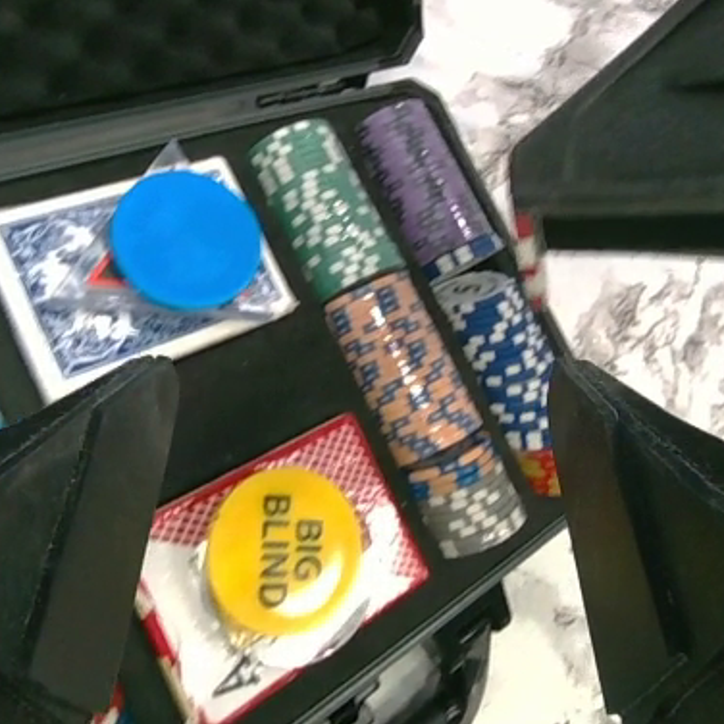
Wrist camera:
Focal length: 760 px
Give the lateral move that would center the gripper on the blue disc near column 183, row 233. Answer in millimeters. 62 millimeters to the left
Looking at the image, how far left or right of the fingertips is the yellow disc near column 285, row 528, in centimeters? 2.6 centimeters to the left
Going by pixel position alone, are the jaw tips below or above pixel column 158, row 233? below
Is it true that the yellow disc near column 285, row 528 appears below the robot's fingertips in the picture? yes
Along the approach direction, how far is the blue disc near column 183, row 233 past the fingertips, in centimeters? 9.1 centimeters
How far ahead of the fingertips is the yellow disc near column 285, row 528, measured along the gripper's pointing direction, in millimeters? 10 millimeters
